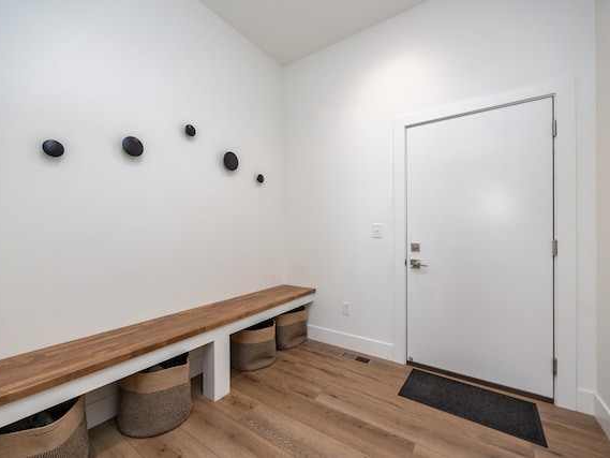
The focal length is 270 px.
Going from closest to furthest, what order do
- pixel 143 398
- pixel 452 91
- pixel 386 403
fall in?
pixel 143 398
pixel 386 403
pixel 452 91

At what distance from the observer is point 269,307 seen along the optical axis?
2.29 m

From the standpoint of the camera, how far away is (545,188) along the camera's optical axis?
1.90 metres

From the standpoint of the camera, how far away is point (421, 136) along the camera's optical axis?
2.31 meters

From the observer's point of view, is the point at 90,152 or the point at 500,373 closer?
the point at 90,152

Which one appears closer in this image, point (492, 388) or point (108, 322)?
point (108, 322)

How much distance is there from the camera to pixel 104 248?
1.65 meters

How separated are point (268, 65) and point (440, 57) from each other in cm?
167

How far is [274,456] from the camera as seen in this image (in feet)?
4.63

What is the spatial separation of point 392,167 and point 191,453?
241 cm

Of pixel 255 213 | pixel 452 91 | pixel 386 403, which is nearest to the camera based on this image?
pixel 386 403

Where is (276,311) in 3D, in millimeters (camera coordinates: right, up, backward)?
(-263, -723, -2402)

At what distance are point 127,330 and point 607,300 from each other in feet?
9.24

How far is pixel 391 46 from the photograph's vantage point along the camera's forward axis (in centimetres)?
244

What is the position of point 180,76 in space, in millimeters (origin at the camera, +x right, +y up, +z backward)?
(-970, 1179, -2084)

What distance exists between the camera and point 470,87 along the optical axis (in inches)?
83.9

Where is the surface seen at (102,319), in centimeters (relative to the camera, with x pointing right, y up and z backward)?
(-125, -55, -164)

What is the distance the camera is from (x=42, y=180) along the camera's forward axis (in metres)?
1.42

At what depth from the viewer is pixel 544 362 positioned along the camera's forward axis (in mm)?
1912

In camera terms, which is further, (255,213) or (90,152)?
(255,213)

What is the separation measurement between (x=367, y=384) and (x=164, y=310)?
1597 millimetres

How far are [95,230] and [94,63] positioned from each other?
3.35 ft

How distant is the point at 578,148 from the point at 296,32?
238 cm
